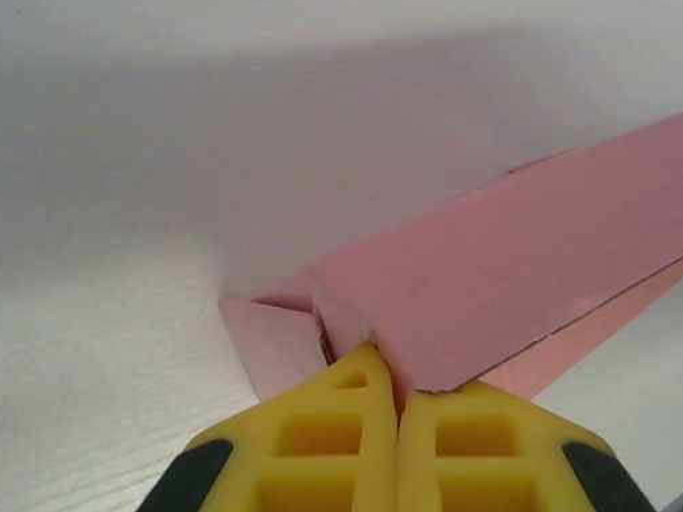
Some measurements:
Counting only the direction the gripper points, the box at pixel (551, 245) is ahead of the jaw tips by 1 in.
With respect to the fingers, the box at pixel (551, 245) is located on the right.
